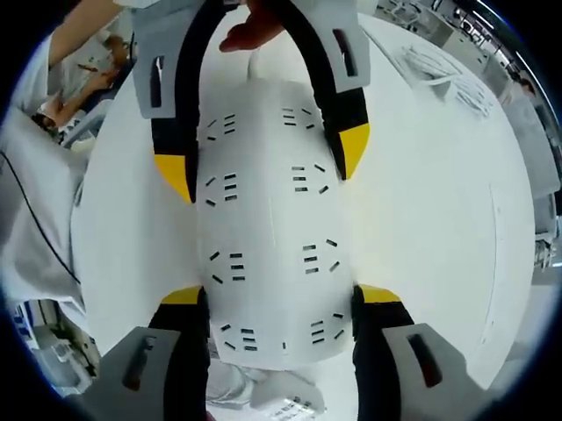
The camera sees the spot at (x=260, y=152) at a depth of 10.6cm.
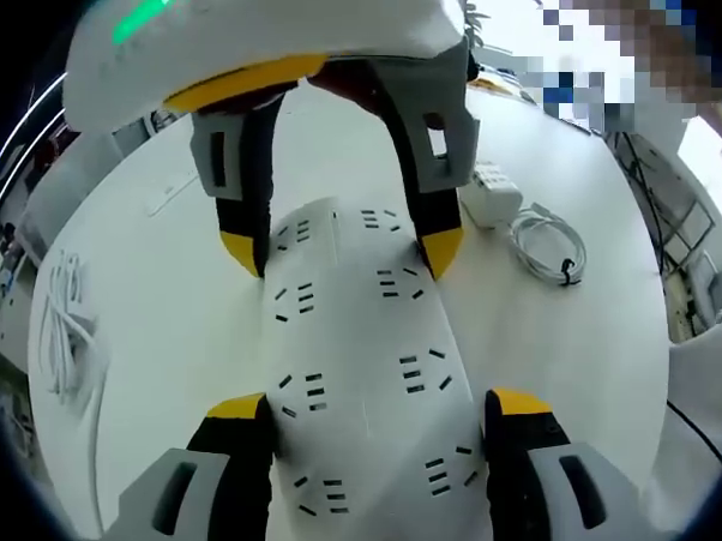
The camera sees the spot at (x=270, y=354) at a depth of 11.1cm.
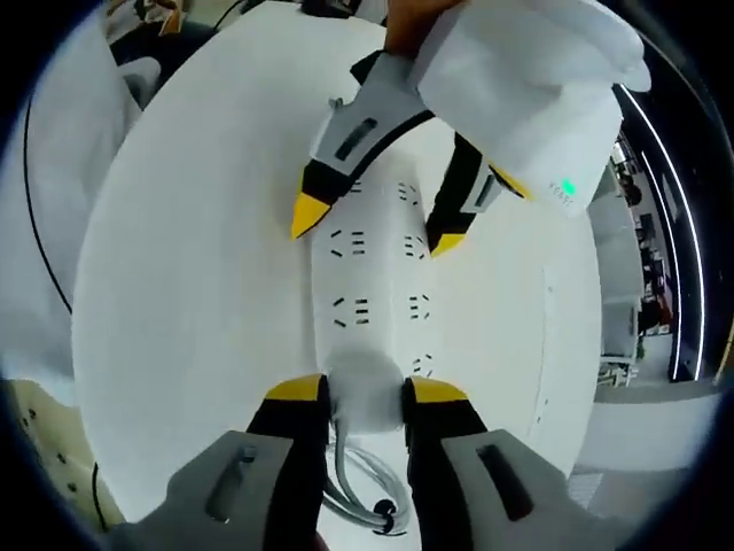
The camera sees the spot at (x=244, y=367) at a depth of 14.0cm.
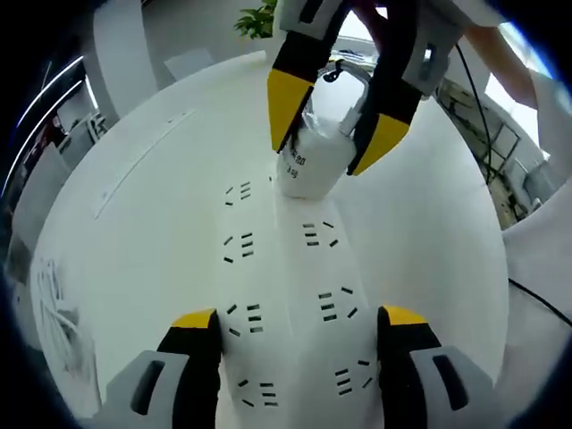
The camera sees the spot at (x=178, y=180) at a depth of 19.2cm.
